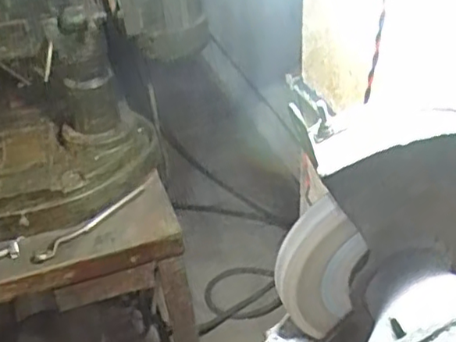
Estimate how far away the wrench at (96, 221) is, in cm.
112.3
